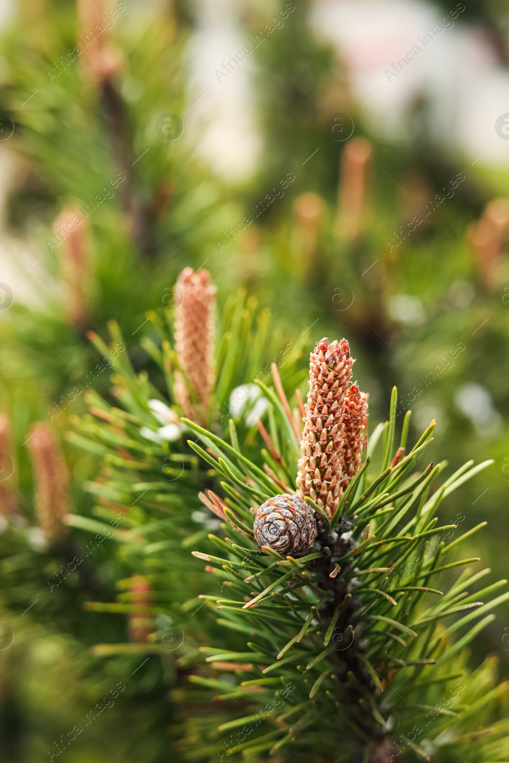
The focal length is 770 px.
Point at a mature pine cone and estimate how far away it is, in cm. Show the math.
Location: (285, 525)
Endpoints: (259, 507), (313, 542)
Apparent size = √((313 − 259)² + (542 − 507)²) = 64 px
Real size ≈ 2.1 cm
Depth = focal length × real size / apparent size = 770 × 2.1 / 64 = 25.3 cm
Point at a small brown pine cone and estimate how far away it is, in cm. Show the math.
Location: (324, 424)
Endpoints: (318, 504), (332, 342)
Apparent size = √((332 − 318)² + (504 − 342)²) = 163 px
Real size ≈ 5.3 cm
Depth = focal length × real size / apparent size = 770 × 5.3 / 163 = 25.0 cm
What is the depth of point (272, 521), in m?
0.247
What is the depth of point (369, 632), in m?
0.284
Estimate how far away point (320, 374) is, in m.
0.243
